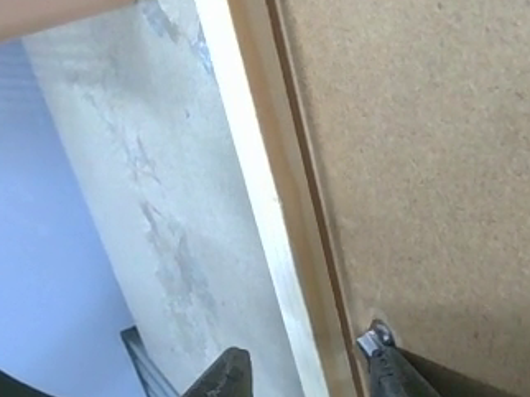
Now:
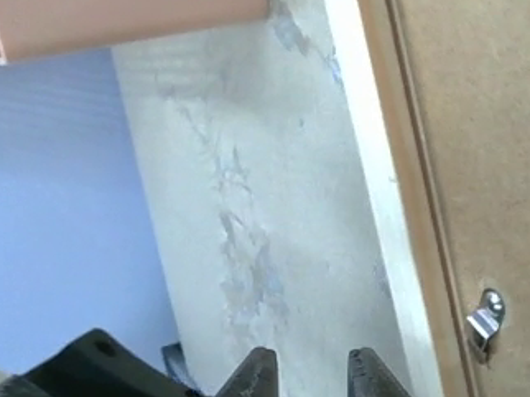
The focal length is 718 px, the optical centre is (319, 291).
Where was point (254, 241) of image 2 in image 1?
[173, 232]
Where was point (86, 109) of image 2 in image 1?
[5, 97]
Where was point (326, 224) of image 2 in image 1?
[228, 219]
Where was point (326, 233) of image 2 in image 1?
[229, 228]
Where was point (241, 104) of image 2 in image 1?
[134, 92]
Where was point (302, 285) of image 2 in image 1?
[219, 279]
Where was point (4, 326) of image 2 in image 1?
out of view
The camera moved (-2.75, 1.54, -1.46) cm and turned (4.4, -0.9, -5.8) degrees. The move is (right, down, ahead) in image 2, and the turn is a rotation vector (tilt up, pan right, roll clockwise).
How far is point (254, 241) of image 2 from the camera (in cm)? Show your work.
In image 1: (173, 232)
Lens distortion: small
With the camera's turn undone = (173, 232) rotated by (-4.4, 0.9, 5.8) degrees = (189, 274)
Shift in x = 189 - 254 = -65 px
Pixels from centre = 189 - 319 = -130 px
Depth = (focal length × move right - pixels from centre × move ahead) / shift = (718 × (-2.75) - (-130) × (-1.46)) / (-65) = (-1974.5 - 189.8) / (-65) = -2164.3 / (-65) = 33.3 cm
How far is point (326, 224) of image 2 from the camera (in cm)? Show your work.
In image 1: (228, 219)
Lens distortion: small
With the camera's turn undone = (228, 219) rotated by (-4.4, 0.9, 5.8) degrees = (245, 266)
Shift in x = 245 - 326 = -81 px
Pixels from centre = 245 - 319 = -74 px
Depth = (focal length × move right - pixels from centre × move ahead) / shift = (718 × (-2.75) - (-74) × (-1.46)) / (-81) = (-1974.5 - 108.04) / (-81) = -2082.54 / (-81) = 25.7 cm
